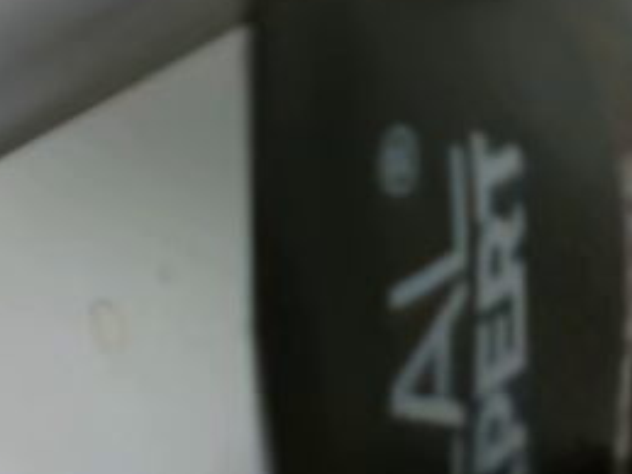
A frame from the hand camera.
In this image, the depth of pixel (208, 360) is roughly 25.3 cm.
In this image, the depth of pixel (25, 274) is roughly 27.7 cm.
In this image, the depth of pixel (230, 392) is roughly 25.1 cm.
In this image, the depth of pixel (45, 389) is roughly 28.0 cm.
